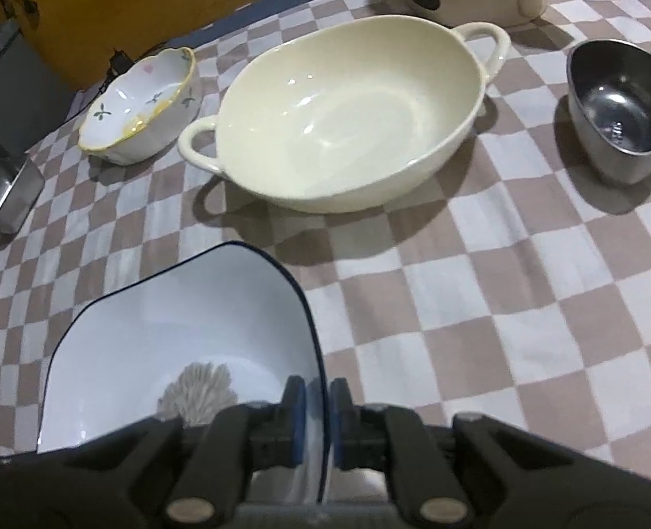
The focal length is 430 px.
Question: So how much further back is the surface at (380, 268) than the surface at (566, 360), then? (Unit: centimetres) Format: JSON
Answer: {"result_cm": 6.0}

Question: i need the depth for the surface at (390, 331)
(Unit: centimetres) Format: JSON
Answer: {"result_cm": 22.9}

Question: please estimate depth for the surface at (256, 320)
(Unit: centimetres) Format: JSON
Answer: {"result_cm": 18.0}

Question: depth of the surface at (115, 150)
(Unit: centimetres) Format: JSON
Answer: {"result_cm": 35.5}

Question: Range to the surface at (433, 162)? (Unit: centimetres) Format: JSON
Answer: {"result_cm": 22.0}

